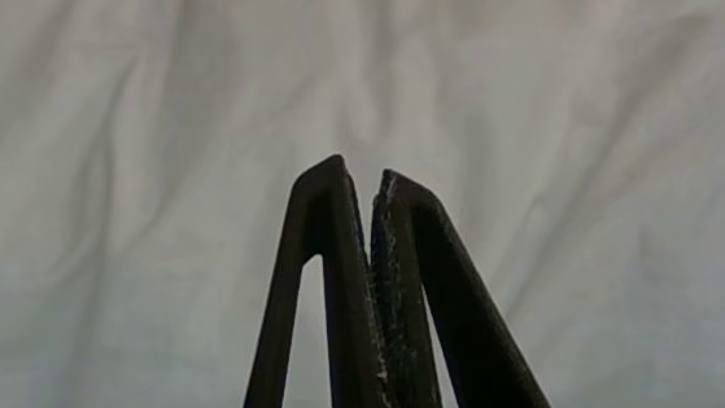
Q: From this vantage point, how far off is pixel column 82, row 359?
A: 178.1 centimetres
B: 82.1 centimetres
C: 17.4 centimetres
D: 37.8 centimetres
A: D
Q: Distance between pixel column 550, row 82 and pixel column 619, row 11 please
A: 63.0 centimetres
B: 6.4 centimetres
C: 13.7 centimetres
D: 29.4 centimetres
A: C
Q: Which is the more distant of pixel column 97, row 172 and pixel column 188, row 384?
A: pixel column 97, row 172
B: pixel column 188, row 384
A: A
Q: Depth of pixel column 619, row 11 from the viewer?
A: 38.4 centimetres
B: 25.5 centimetres
C: 87.5 centimetres
D: 58.0 centimetres
A: D
Q: How far from pixel column 188, row 384 is pixel column 31, row 297?
A: 5.2 centimetres
B: 9.3 centimetres
A: B
Q: Distance from camera: which is greater, pixel column 550, row 82 or pixel column 31, row 297?
A: pixel column 31, row 297
B: pixel column 550, row 82
A: B
Q: Can you tell how far pixel column 362, row 73 is from the camera?
A: 205.7 centimetres
B: 47.2 centimetres
C: 98.5 centimetres
A: B
Q: What's the length of the vector from pixel column 82, row 359 to pixel column 362, row 73?
A: 47.0 centimetres
B: 21.5 centimetres
A: B
